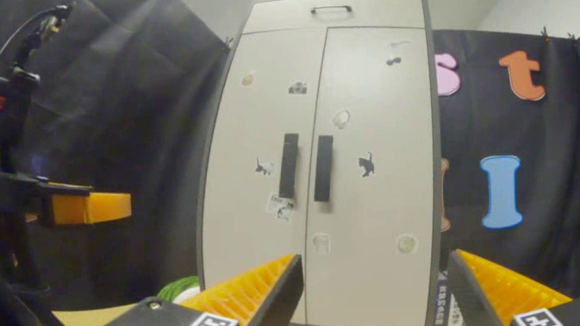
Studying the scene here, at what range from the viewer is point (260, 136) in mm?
613

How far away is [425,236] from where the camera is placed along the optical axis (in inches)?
18.68

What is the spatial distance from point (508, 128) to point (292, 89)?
33.44 inches

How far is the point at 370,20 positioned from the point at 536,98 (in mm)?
818

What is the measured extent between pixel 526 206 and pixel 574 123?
1.511 feet

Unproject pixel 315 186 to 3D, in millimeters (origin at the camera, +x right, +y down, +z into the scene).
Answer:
(50, 53, 548)

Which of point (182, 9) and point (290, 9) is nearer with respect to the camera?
point (290, 9)

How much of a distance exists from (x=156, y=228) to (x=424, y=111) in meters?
1.056

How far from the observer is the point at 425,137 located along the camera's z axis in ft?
1.664

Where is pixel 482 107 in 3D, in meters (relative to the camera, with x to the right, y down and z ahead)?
(0.740, -0.245, 0.869)

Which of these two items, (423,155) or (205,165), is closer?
(423,155)

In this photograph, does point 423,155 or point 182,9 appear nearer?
point 423,155

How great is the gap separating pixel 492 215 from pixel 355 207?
672mm

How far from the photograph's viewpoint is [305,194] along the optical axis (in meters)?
0.561

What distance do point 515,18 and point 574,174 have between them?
59.28 inches

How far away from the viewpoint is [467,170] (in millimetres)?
867

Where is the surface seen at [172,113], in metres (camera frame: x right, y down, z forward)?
(-0.515, -0.220, 1.102)

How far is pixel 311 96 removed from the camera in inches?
23.52

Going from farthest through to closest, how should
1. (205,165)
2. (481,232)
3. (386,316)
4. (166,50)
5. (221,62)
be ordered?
(221,62), (166,50), (481,232), (205,165), (386,316)

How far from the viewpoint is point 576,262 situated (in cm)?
59.2

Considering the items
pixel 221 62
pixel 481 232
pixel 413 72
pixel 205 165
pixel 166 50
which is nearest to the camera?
pixel 413 72

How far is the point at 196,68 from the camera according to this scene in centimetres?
120.9

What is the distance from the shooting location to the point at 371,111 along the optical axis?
0.553 meters
